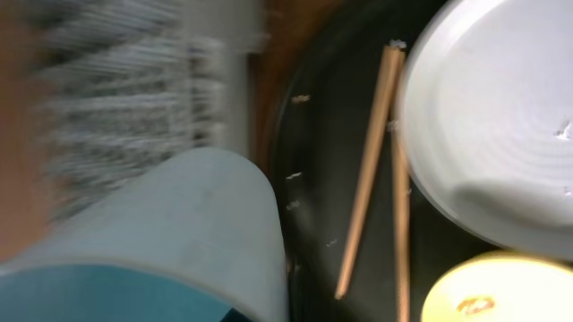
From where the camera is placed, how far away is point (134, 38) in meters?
0.440

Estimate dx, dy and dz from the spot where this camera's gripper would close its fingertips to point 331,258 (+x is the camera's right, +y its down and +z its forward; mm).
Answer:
(51, 70, 213)

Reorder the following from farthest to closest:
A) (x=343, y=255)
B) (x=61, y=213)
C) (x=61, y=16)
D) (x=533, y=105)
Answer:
(x=61, y=213) > (x=61, y=16) > (x=343, y=255) > (x=533, y=105)

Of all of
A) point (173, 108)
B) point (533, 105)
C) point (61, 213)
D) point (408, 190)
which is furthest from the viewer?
point (61, 213)

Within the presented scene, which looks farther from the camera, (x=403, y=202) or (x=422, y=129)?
(x=403, y=202)

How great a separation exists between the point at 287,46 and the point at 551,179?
0.813 feet

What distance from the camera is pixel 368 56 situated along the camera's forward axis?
0.257 metres

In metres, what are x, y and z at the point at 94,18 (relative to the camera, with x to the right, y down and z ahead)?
(-0.322, -0.241, 0.489)

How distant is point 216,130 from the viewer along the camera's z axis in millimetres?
292

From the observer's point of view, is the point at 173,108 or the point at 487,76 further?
the point at 173,108

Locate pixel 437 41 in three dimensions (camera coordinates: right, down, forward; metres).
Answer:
(0.113, -0.087, 0.213)

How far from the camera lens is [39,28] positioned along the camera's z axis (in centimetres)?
56.9

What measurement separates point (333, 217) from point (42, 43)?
0.664 m

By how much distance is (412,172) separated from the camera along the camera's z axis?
247 mm

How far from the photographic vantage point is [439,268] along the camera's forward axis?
0.804ft

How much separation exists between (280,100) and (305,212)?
0.125m

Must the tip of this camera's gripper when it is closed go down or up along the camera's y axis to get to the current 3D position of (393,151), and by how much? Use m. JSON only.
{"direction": "up", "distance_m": 0.042}

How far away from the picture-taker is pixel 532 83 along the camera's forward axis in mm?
193

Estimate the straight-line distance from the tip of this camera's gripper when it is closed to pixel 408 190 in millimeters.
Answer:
190

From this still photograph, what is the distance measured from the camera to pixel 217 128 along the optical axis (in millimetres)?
293

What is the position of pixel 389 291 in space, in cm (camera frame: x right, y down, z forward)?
(10.0, 12.5, 27.5)

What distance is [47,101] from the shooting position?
0.596 m

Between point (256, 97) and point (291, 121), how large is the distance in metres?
0.056

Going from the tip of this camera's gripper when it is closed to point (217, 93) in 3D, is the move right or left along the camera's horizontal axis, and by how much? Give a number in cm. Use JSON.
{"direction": "left", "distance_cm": 6.6}

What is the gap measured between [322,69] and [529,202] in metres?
0.198

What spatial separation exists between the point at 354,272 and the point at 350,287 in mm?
18

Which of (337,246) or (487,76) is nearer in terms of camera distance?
(487,76)
